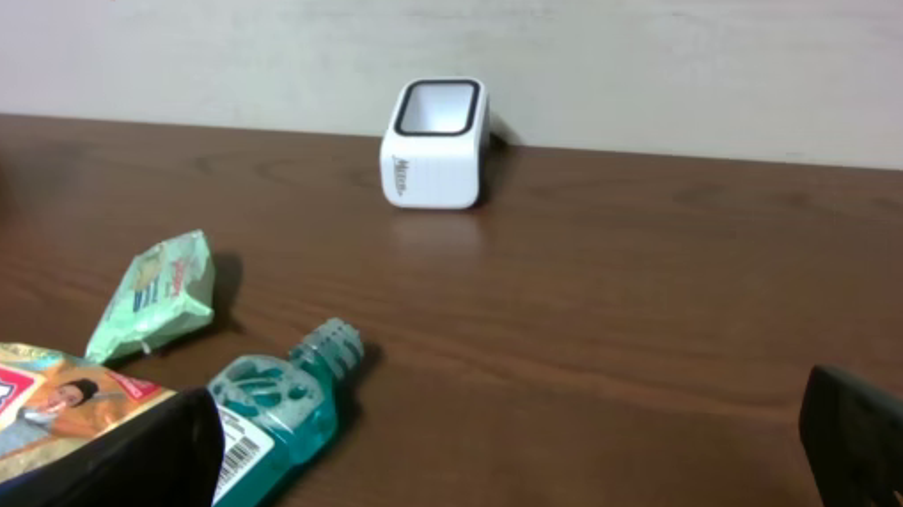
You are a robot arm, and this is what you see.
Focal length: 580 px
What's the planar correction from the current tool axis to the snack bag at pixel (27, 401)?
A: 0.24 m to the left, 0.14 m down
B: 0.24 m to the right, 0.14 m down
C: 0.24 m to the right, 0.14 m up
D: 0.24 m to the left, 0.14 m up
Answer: A: 0.24 m to the left, 0.14 m down
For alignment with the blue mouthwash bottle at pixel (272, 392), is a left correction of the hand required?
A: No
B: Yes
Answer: B: Yes
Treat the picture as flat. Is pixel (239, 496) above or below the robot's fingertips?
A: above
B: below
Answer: B: below
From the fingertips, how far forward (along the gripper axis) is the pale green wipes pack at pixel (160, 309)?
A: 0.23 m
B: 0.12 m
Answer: A: 0.23 m
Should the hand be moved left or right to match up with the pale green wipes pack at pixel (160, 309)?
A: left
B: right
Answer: A: left
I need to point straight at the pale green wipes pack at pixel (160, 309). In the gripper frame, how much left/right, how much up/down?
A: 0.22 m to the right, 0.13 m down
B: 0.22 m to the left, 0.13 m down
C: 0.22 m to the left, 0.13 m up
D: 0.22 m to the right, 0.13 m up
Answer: B: 0.22 m to the left, 0.13 m down
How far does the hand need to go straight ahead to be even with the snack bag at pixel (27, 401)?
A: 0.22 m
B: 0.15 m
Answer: B: 0.15 m
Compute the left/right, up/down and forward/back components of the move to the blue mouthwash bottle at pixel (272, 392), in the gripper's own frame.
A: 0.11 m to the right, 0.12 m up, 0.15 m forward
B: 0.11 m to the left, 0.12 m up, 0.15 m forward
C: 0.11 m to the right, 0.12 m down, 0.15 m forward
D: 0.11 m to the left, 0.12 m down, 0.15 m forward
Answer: D: 0.11 m to the left, 0.12 m down, 0.15 m forward
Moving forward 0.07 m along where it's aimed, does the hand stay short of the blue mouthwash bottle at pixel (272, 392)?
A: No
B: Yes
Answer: B: Yes
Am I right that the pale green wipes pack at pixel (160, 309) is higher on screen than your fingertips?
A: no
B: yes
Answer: B: yes
